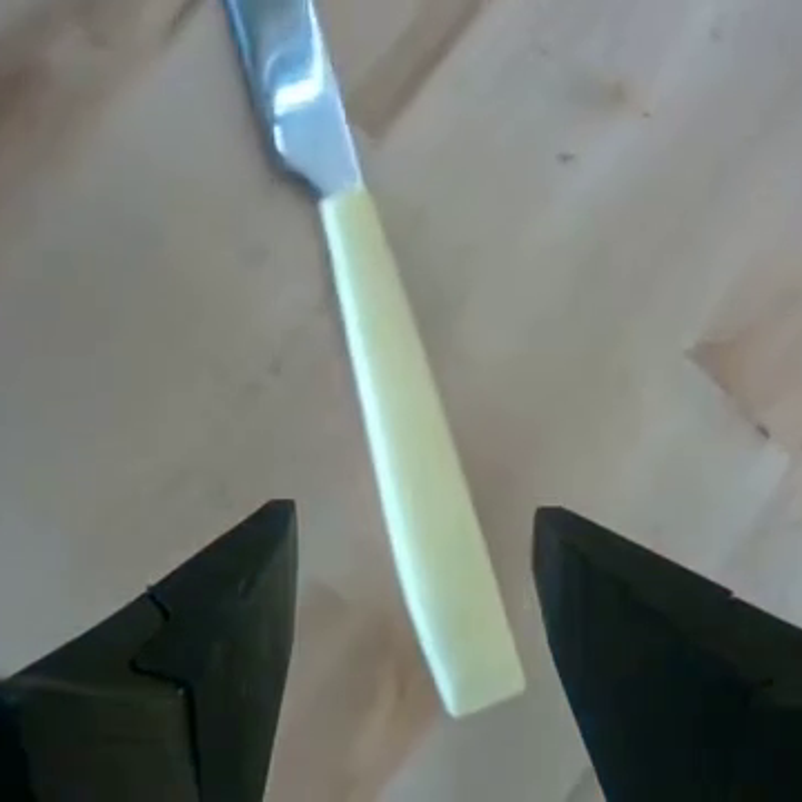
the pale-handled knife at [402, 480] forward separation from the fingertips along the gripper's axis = 38 mm
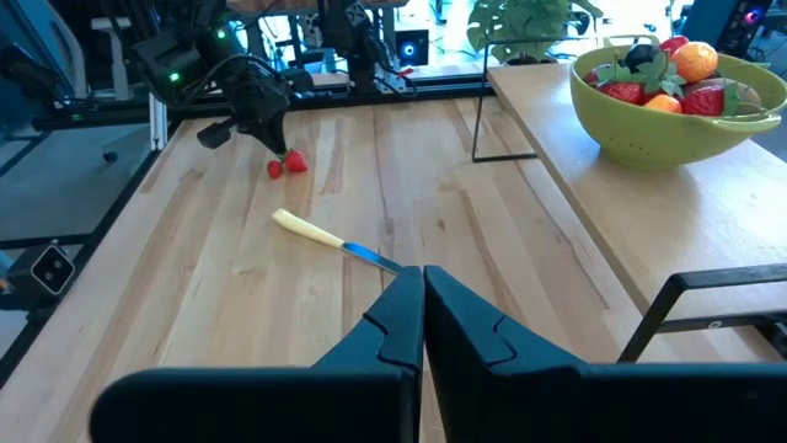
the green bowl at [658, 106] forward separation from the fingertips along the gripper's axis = 198 mm
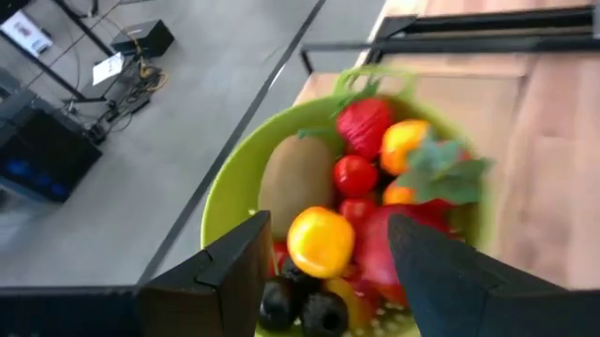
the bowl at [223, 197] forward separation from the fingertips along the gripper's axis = 79 mm
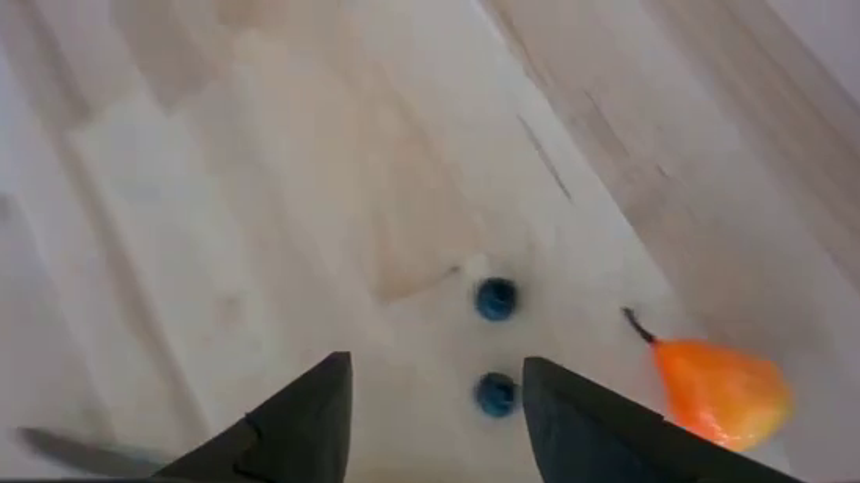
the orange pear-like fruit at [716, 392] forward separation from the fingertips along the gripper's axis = 25 mm
